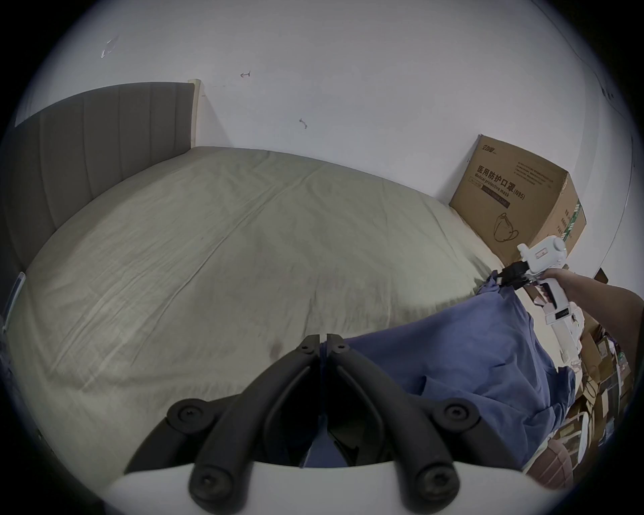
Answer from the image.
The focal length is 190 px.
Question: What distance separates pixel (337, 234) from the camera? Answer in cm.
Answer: I'd say 36.1 centimetres.

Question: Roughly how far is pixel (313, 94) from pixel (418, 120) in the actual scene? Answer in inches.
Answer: It comes to 20.5 inches.

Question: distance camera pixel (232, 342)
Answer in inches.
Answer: Its depth is about 6.6 inches.

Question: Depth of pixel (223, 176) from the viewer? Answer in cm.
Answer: Approximately 47.6 centimetres.

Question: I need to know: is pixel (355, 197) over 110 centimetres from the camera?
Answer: Nope.

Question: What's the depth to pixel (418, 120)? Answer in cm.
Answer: 70.3 centimetres, roughly.

